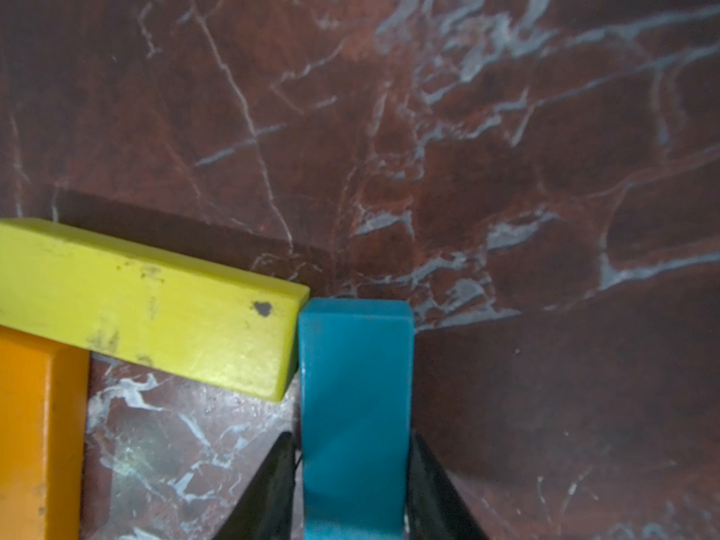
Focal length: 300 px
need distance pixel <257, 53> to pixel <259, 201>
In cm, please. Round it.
4 centimeters
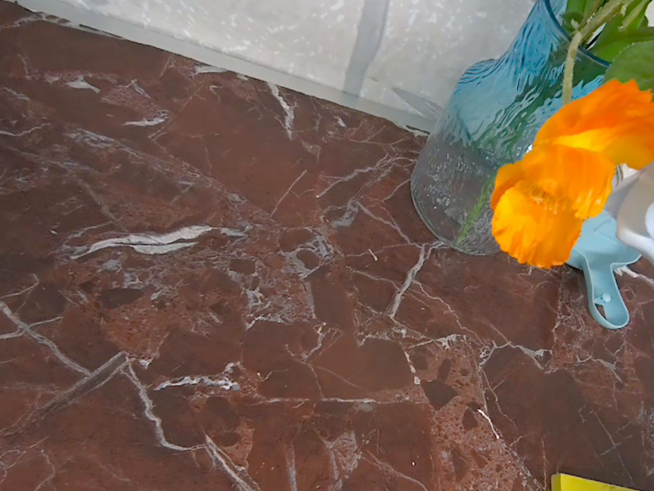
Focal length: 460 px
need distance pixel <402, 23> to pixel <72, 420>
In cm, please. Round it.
41 centimeters
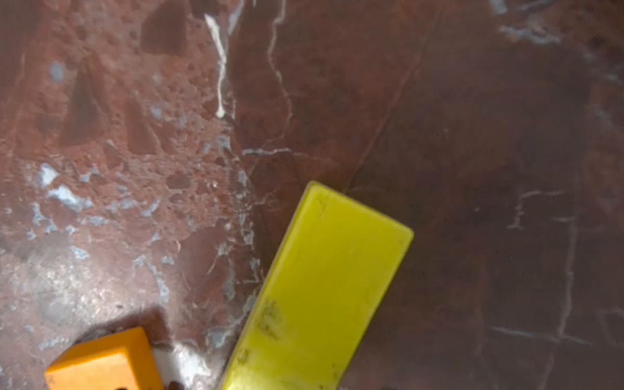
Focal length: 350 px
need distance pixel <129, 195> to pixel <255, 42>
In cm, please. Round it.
6 centimeters
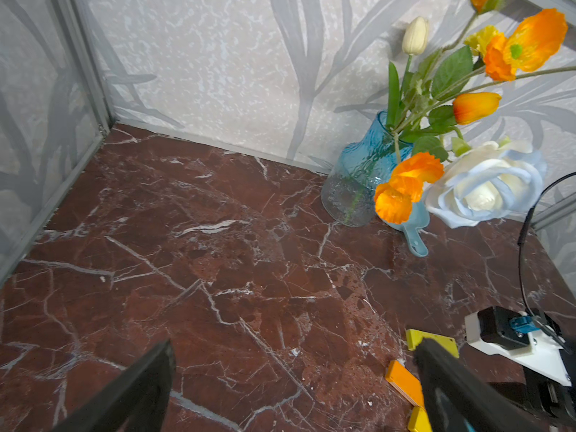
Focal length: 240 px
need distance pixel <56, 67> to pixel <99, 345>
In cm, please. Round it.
40 centimeters
